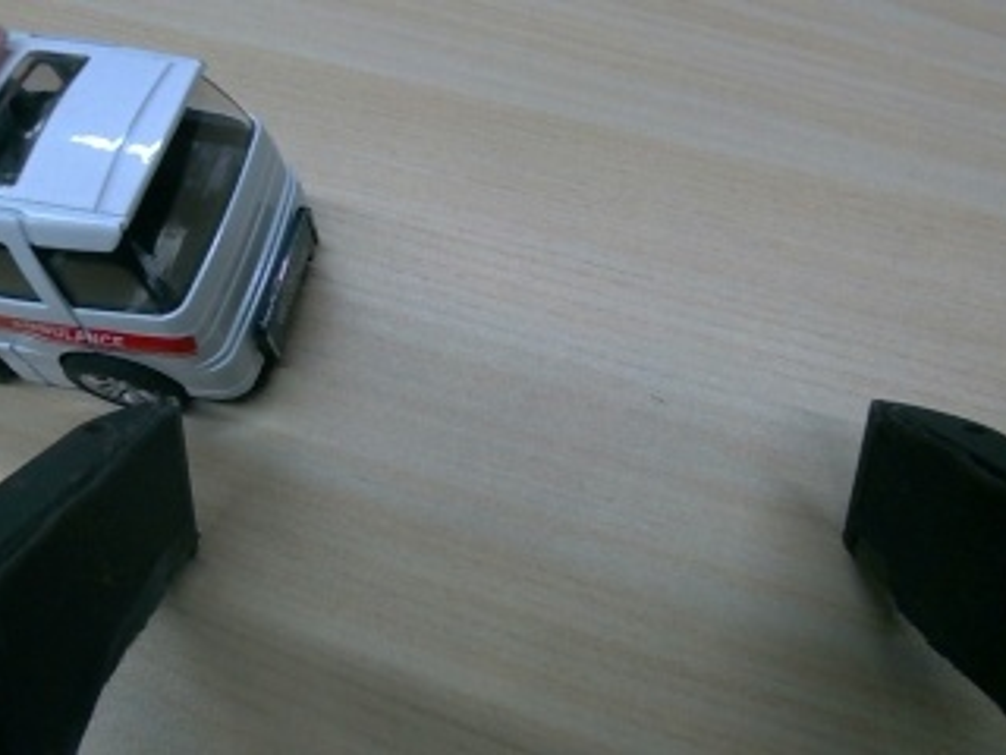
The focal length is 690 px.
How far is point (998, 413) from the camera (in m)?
0.10
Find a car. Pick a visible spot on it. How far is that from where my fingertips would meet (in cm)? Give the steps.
Where the fingertips would meet: at (511, 417), depth ≈ 11.2 cm
Car: at (77, 221), depth ≈ 7.3 cm
Forward = object depth - fingertip depth = 7.3 - 11.2 = -3.9 cm
Right of the fingertips ≈ -5.0 cm
Down from the fingertips ≈ -2.3 cm
Distance = sqrt(forward^2 + right^2 + down^2) = sqrt((-3.9)^2 + (-5.0)^2 + (-2.3)^2) = 6.7 cm
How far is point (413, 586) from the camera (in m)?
0.09
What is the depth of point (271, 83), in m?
0.14
